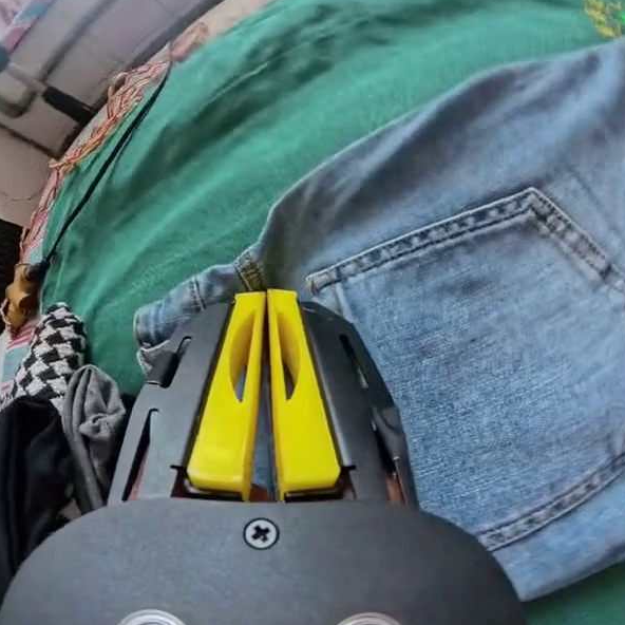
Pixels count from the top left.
The range from the camera to pixel x=344, y=450 is 7.0 centimeters.
Of pixel x=483, y=371 and pixel x=181, y=416, the lower depth value goes to pixel x=181, y=416.
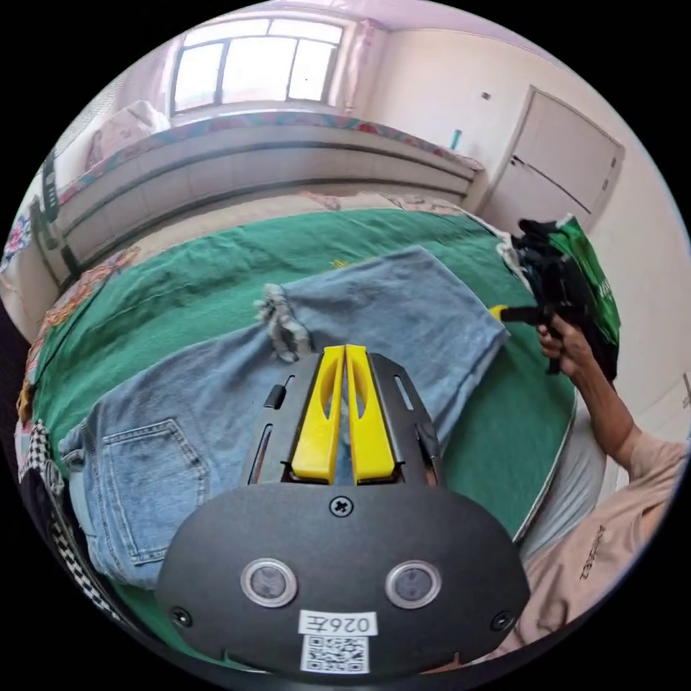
The range from the camera to pixel x=422, y=310 is 29.8 centimeters.
Of pixel x=236, y=416 and pixel x=377, y=209, the lower depth value goes to pixel x=236, y=416.
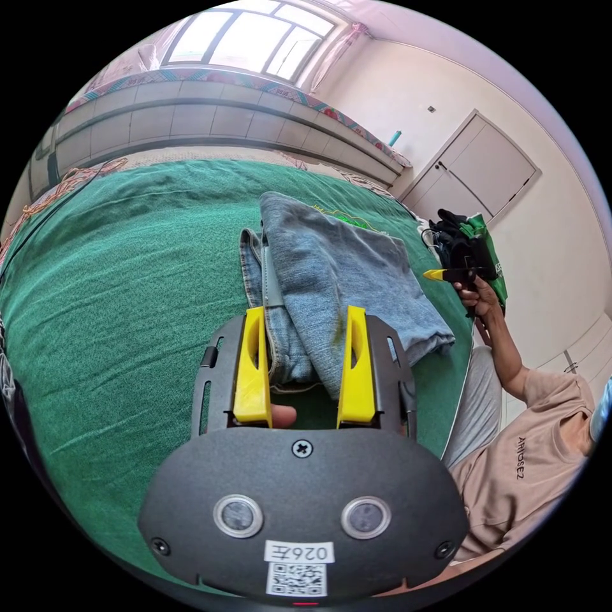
The range from the camera to pixel x=442, y=386 is 28.1 centimeters.
Of pixel x=356, y=400 and pixel x=177, y=220, the lower depth value goes to pixel x=356, y=400.
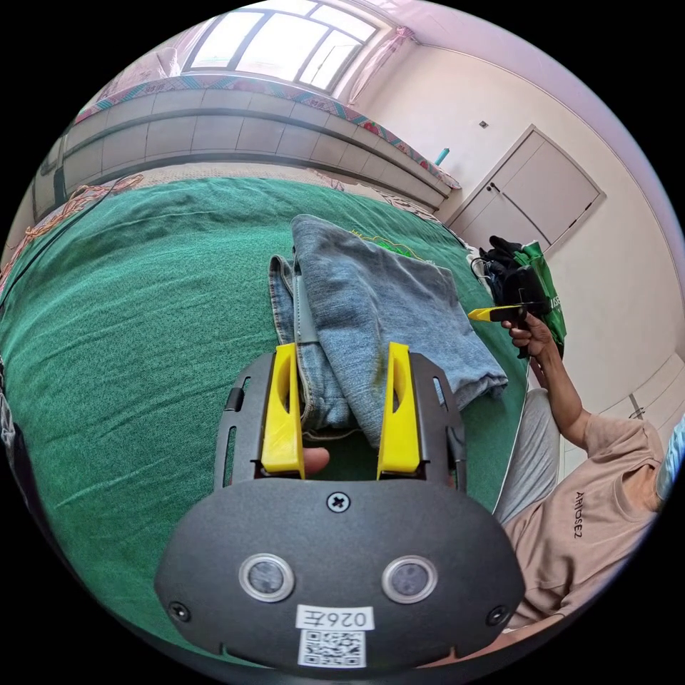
The range from the camera to pixel x=320, y=201 is 39.3 centimeters.
Of pixel x=501, y=411 and pixel x=188, y=374, the lower depth value goes to pixel x=188, y=374.
